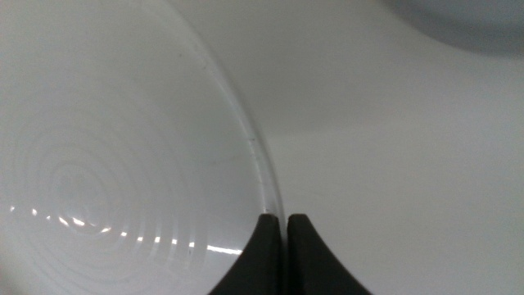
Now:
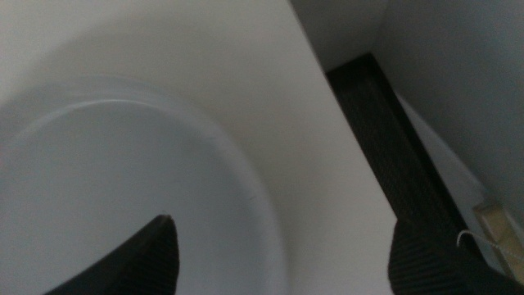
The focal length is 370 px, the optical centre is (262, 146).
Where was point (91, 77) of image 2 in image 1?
out of view
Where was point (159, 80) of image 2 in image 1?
out of view
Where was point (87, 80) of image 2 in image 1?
out of view
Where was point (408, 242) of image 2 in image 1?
on the gripper
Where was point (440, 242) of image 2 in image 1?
on the gripper
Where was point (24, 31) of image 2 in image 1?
out of view
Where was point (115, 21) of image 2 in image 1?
out of view
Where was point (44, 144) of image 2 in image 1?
out of view
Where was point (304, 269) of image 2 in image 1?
out of view
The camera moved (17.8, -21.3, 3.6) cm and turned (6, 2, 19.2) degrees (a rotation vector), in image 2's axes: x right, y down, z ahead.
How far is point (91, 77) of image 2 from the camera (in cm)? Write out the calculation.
In image 1: out of view, so can't triangulate
Depth by eye ≈ 18.9 cm
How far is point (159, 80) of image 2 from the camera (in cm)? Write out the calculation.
In image 1: out of view, so can't triangulate
Depth by eye ≈ 18.3 cm
